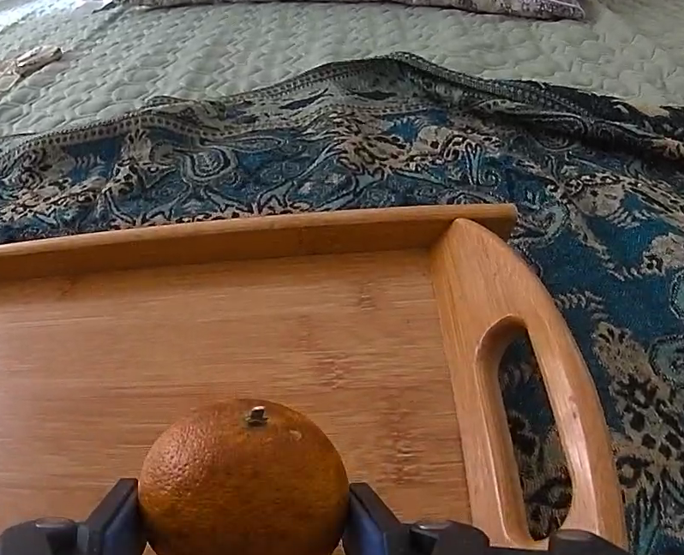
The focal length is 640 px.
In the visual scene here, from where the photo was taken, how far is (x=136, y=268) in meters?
0.288

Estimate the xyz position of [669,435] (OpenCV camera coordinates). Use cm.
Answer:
(11.8, 5.2, 20.0)

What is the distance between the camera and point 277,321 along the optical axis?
25.3 centimetres

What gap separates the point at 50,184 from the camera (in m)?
0.393

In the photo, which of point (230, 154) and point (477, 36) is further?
point (477, 36)

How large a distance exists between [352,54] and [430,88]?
6.18 inches

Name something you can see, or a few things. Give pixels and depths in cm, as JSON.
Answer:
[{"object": "orange", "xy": [244, 509], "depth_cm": 11.3}, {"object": "tray", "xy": [167, 247], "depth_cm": 28.3}]

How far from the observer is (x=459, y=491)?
7.34 inches

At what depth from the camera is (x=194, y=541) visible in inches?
4.43

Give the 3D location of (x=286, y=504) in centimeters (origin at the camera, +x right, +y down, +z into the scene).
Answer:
(-1.0, 4.3, 11.5)

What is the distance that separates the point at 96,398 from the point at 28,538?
5.87 inches

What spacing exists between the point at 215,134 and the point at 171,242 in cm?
16.9

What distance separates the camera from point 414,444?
0.663ft

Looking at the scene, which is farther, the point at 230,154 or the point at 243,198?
the point at 230,154

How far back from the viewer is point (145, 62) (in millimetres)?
614

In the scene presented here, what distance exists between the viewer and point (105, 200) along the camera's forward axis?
1.156 feet

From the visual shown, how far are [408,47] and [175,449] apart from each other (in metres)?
0.529
